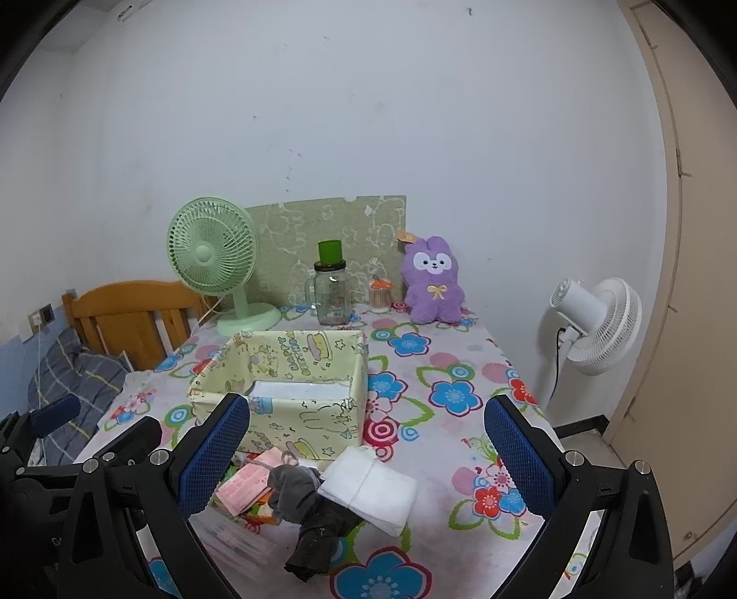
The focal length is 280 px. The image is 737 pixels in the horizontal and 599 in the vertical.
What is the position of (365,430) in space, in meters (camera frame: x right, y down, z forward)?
(-0.001, 0.148, 0.347)

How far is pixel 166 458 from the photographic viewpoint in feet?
0.20

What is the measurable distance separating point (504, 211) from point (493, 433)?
2.404 ft

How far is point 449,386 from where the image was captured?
0.42 metres

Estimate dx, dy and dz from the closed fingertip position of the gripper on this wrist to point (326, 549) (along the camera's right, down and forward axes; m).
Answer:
(-0.034, 0.153, 0.042)

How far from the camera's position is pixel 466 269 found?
73.3 centimetres

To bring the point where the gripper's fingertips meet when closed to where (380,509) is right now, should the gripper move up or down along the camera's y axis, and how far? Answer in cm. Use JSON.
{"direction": "down", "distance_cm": 13.7}

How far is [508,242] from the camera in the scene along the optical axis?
69.9 cm

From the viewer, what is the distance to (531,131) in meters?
0.57

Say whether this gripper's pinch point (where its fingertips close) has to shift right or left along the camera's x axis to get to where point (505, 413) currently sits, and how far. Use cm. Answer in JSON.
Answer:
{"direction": "right", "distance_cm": 4.9}

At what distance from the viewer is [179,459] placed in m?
0.06

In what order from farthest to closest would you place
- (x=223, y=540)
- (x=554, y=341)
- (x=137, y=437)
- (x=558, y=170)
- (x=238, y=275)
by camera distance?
(x=554, y=341), (x=558, y=170), (x=238, y=275), (x=223, y=540), (x=137, y=437)

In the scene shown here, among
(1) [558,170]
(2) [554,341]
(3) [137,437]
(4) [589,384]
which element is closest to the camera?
(3) [137,437]

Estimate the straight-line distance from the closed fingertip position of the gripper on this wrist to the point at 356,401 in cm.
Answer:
14.8

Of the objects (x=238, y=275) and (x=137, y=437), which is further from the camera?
(x=238, y=275)

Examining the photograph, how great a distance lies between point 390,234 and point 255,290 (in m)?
0.41

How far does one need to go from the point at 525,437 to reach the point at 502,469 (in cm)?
25.5

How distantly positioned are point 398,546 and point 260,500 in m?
0.14

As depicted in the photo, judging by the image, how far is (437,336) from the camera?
0.57 meters

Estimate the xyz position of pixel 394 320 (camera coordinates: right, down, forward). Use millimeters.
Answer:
(66, 11, 658)

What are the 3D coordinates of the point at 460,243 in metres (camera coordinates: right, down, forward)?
(0.250, -0.191, 0.707)

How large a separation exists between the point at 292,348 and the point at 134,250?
0.79 meters

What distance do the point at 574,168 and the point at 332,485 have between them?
96.0cm

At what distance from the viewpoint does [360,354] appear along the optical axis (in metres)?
0.34

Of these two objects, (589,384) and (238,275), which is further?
(589,384)

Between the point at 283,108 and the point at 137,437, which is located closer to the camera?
the point at 137,437

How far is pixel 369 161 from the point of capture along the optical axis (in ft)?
2.07
